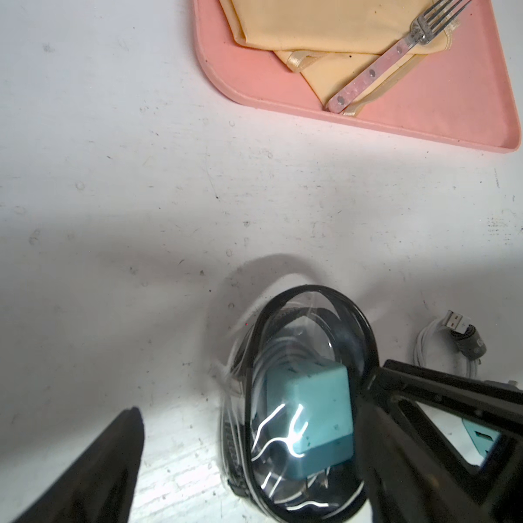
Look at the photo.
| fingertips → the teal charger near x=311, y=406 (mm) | 61 |
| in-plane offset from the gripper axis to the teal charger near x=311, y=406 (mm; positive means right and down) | 31, 39 |
